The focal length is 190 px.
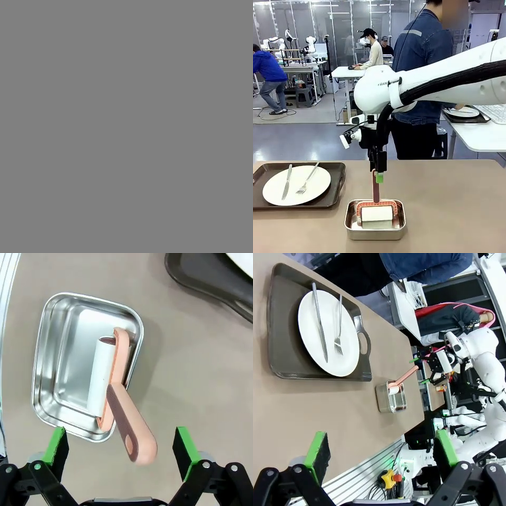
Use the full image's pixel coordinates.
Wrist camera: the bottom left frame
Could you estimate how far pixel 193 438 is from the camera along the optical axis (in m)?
0.289

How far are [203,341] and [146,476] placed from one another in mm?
258

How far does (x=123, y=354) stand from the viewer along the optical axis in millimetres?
210

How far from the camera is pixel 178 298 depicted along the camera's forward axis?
0.233 metres

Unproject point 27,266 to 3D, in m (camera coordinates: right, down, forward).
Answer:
(-0.165, -0.190, 0.250)

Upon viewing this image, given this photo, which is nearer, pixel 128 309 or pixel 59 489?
pixel 59 489

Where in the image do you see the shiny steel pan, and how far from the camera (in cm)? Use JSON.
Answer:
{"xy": [56, 342], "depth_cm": 26.7}

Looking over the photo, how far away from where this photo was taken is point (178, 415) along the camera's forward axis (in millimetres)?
281

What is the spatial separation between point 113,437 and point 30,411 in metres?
0.165

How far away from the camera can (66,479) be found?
0.372m

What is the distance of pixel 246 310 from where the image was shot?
0.717 ft

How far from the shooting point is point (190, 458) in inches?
3.97

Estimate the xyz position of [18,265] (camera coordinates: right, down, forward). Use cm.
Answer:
(-18.5, -19.8, 25.1)

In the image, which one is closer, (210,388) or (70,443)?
(210,388)

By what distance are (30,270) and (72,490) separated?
0.457 meters

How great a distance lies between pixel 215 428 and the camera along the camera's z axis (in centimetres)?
27.8

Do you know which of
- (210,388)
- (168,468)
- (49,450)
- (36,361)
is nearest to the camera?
(49,450)

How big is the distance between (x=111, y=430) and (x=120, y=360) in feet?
0.313
